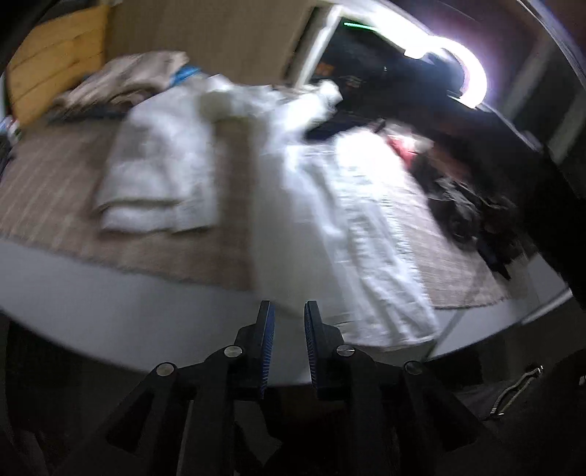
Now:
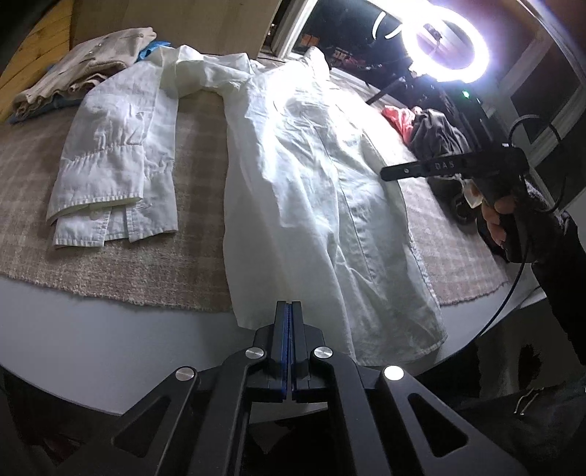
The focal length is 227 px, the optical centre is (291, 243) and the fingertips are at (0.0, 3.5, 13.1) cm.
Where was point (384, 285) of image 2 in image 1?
[377, 281]
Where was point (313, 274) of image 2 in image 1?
[319, 269]
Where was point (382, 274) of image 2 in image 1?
[376, 273]
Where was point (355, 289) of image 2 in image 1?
[353, 283]
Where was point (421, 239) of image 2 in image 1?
[417, 251]
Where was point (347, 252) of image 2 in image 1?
[348, 252]
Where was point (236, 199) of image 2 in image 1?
[261, 208]
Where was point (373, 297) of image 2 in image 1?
[367, 290]
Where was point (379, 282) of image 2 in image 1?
[373, 278]
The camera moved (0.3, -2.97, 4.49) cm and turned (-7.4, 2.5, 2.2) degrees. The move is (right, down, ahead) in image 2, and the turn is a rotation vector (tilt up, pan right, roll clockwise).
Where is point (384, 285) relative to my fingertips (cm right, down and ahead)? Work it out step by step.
Match in image 1: (377, 281)
Lens distortion: small
Corrected for the turn = (377, 281) rotated by (7.4, -2.5, -2.2) degrees = (366, 248)
Parallax in y = 248 − 285 = -37 px
Pixels from centre = 248 − 243 = 5 px
Depth = (focal length × move down − pixels from centre × move ahead) ÷ parallax = (227 × (-2.97) − 5 × 4.49) ÷ (-37) = (-674.19 − 22.45) ÷ (-37) = -696.64 ÷ (-37) = 18.8 cm
Right of the camera ≈ 8.3 cm
Down from the camera ≈ 3.7 cm
Offset = (right, down, depth) − fingertips = (8.3, 3.7, 18.8) − (0.0, 3.5, 13.1) = (8.3, 0.2, 5.7) cm
Between the fingers? no
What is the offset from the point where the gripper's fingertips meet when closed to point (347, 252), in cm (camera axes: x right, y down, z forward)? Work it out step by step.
Match in image 1: (348, 252)
Lens distortion: small
Corrected for the turn = (348, 252) rotated by (7.4, -2.5, -2.2) degrees = (338, 221)
Parallax in y = 221 − 252 = -31 px
Pixels from centre = 221 − 243 = -22 px
Depth = (focal length × move down − pixels from centre × move ahead) ÷ parallax = (227 × (-2.97) − (-22) × 4.49) ÷ (-31) = (-674.19 − (-98.78)) ÷ (-31) = -575.41 ÷ (-31) = 18.6 cm
Right of the camera = (x − centre x) × depth ÷ focal length = (347 − 291) × 18.6 ÷ 227 = 4.6 cm
Down from the camera = (y − centre y) × depth ÷ focal length = (252 − 243) × 18.6 ÷ 227 = 0.7 cm
Offset = (right, down, depth) − fingertips = (4.6, 0.7, 18.6) − (0.0, 3.5, 13.1) = (4.6, -2.8, 5.5) cm
Between the fingers? no
